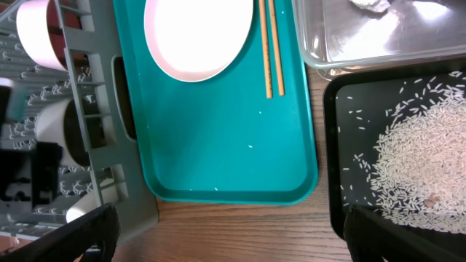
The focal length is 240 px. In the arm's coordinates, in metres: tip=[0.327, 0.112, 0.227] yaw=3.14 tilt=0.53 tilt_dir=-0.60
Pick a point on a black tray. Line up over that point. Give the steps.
Black tray: pixel (376, 97)
Spot straight below the gripper: (309, 136)
Error right in the picture: about 0.069 m
Error up in the picture: about 0.048 m
Picture right, in the arm's axes = (cos(yaw), sin(yaw)) = (cos(3.14), sin(3.14)) = (-1.000, 0.002)
Picture up, in the arm's axes = (-sin(yaw), cos(yaw)) = (-0.002, -1.000)
Move = error right * picture right + error up * picture up = 0.069 * (-1.000, 0.002) + 0.048 * (-0.002, -1.000) = (-0.069, -0.048) m
Target = tip + move = (0.327, 0.112) + (-0.069, -0.048) = (0.258, 0.064) m
Distance to move = sqrt((-0.069)^2 + (-0.048)^2) = 0.084 m
Lined up before moving (within 0.02 m)? 0.084 >= 0.02, so no
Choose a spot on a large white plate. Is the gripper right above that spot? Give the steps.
Large white plate: pixel (196, 29)
Spot straight below the gripper: (309, 136)
Error right in the picture: about -0.170 m
Error up in the picture: about 0.148 m
Picture right, in the arm's axes = (cos(yaw), sin(yaw)) = (cos(3.14), sin(3.14)) = (-1.000, 0.002)
Picture up, in the arm's axes = (-sin(yaw), cos(yaw)) = (-0.002, -1.000)
Move = error right * picture right + error up * picture up = -0.170 * (-1.000, 0.002) + 0.148 * (-0.002, -1.000) = (0.170, -0.148) m
Target = tip + move = (0.327, 0.112) + (0.170, -0.148) = (0.497, -0.036) m
Distance to move = sqrt(0.170^2 + (-0.148)^2) = 0.225 m
Lined up (within 0.02 m)? 0.225 >= 0.02, so no
